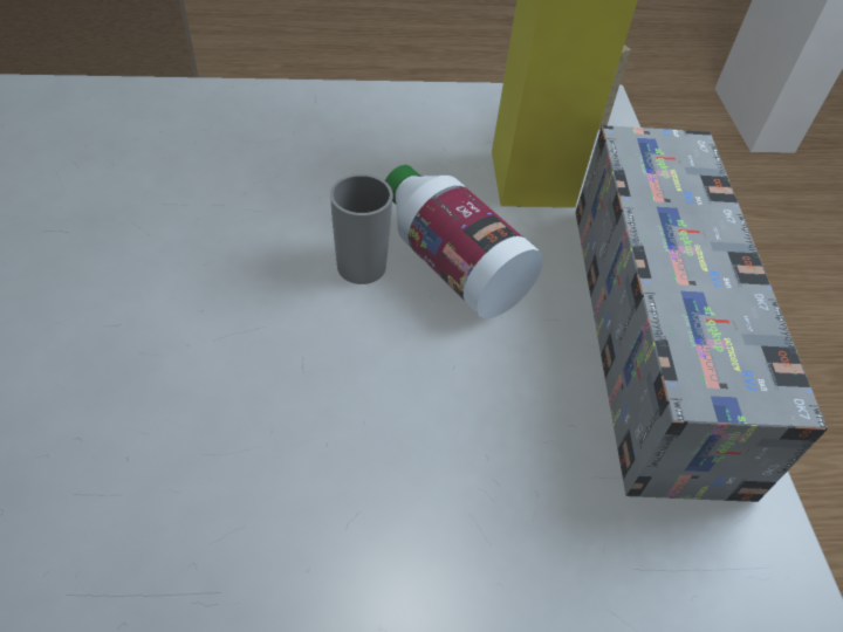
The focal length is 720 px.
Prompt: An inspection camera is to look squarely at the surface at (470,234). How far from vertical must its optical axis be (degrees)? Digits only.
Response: 24

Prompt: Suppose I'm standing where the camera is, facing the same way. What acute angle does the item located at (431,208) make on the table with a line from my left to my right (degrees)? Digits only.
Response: 53

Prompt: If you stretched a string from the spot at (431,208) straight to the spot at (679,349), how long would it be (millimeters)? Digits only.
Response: 200

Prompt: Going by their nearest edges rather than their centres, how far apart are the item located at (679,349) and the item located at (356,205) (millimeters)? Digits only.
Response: 152

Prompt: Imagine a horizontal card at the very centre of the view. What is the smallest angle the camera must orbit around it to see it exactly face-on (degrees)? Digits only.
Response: 40

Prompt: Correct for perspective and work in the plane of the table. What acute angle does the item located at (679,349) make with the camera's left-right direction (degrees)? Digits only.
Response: 89

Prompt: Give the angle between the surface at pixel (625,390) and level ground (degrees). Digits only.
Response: 90

